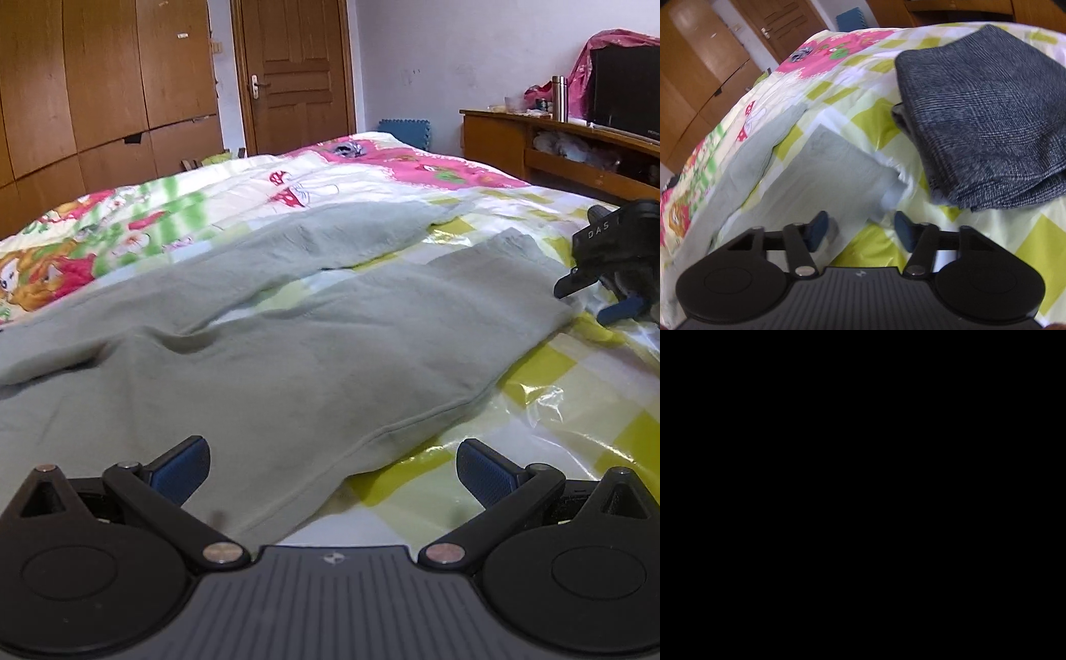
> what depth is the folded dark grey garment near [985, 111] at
~115 mm.
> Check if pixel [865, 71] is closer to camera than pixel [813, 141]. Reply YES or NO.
NO.
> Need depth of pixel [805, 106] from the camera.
~309 mm.
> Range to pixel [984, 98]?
~119 mm.
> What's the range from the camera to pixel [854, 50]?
~469 mm.
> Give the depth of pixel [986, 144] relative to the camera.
~98 mm.
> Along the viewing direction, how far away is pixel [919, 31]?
~359 mm.
